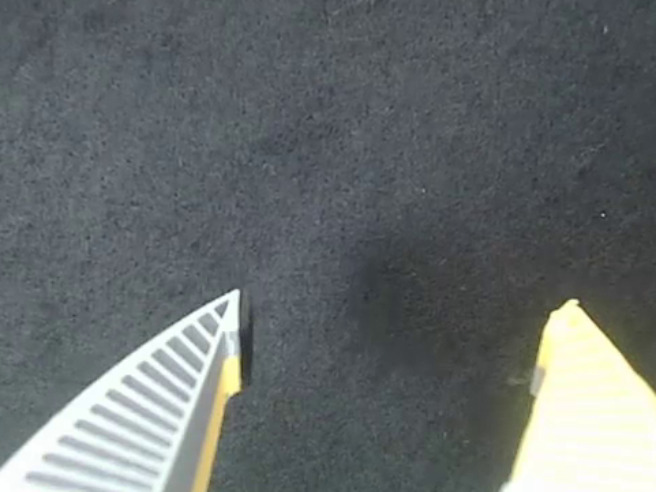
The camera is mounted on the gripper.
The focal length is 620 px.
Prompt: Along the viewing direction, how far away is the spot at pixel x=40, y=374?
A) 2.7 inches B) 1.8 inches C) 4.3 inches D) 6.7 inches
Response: D

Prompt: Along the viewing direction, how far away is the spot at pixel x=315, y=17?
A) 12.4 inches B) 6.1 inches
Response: B

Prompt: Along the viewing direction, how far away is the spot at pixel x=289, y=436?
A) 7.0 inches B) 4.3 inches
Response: A

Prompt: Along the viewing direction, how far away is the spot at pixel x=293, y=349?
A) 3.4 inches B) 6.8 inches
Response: B

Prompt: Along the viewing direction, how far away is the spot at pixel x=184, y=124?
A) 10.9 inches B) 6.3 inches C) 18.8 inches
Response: B

